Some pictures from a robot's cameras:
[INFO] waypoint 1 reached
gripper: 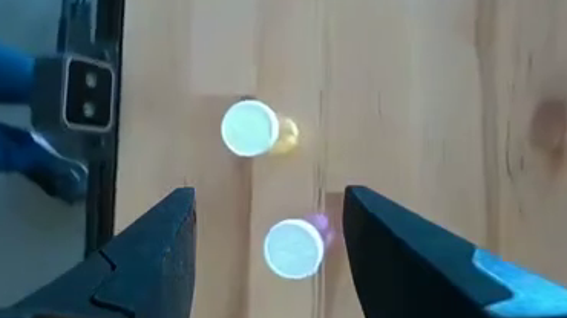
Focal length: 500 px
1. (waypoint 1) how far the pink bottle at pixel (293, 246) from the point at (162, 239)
155 mm
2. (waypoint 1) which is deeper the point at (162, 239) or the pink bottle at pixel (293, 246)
the pink bottle at pixel (293, 246)
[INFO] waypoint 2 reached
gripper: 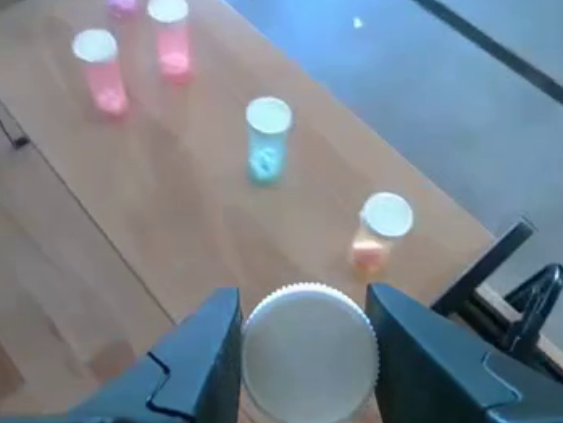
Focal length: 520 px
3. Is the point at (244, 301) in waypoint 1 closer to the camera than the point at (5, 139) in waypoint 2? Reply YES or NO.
YES
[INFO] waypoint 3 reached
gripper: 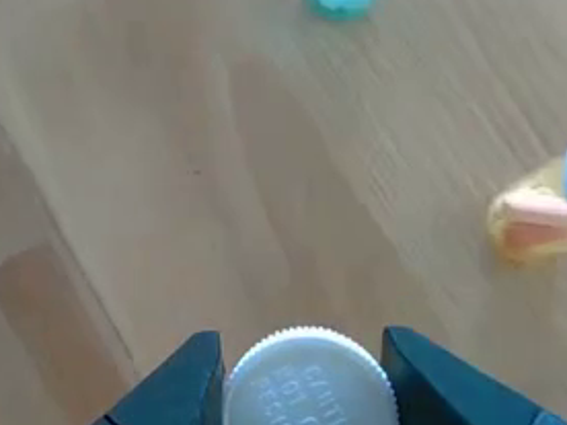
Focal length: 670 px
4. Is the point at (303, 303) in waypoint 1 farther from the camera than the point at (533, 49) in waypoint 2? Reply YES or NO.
NO
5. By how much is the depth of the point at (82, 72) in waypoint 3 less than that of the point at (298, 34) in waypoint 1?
92 mm
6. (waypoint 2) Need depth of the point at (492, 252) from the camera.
310 mm
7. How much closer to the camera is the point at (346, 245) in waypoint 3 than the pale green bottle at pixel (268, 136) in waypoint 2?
114 mm
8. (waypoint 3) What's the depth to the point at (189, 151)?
197 mm
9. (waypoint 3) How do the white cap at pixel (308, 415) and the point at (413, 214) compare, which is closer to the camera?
the white cap at pixel (308, 415)
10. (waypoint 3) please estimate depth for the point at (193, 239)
191 mm
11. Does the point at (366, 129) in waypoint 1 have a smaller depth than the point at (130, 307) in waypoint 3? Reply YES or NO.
NO
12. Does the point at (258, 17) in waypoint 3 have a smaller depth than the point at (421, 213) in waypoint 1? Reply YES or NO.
YES
